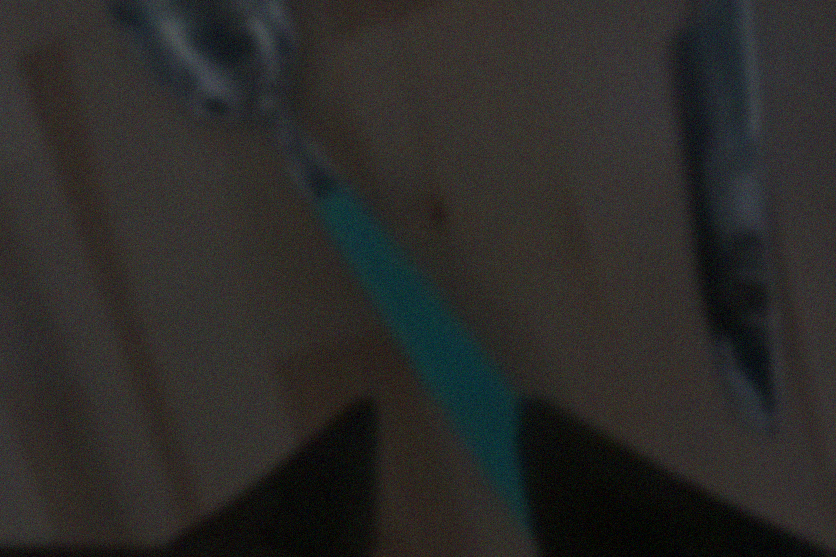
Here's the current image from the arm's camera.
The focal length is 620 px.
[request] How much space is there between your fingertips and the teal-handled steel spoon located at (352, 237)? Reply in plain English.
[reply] 57mm.
